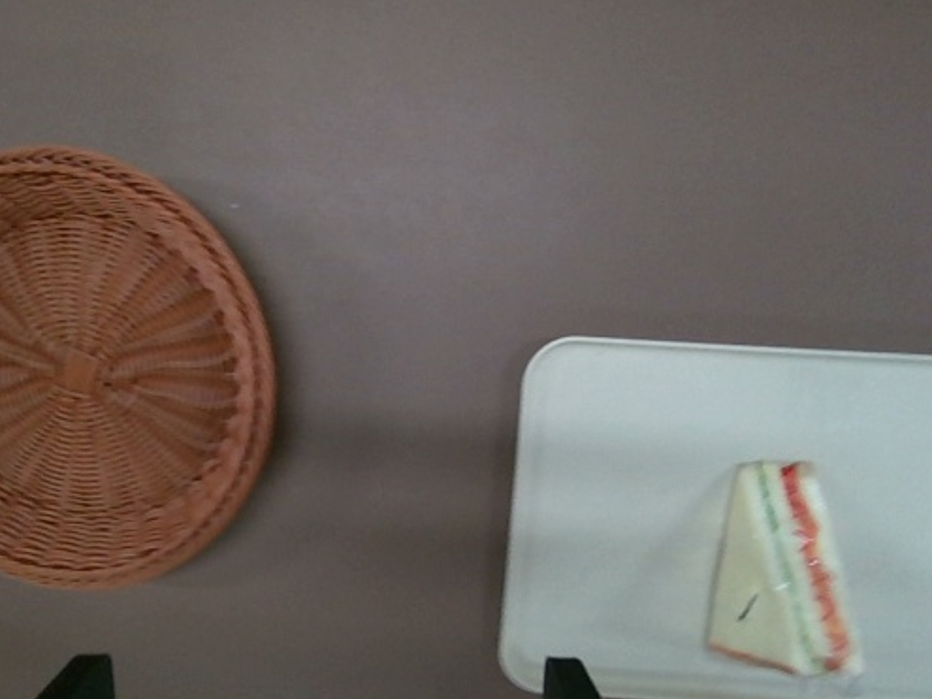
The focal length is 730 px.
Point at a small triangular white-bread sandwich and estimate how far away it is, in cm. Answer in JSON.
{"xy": [780, 607], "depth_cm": 44.0}
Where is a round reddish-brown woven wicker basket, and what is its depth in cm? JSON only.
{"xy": [64, 372], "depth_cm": 51.9}
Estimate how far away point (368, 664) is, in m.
0.561
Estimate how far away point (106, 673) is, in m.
0.144
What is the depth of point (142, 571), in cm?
49.8
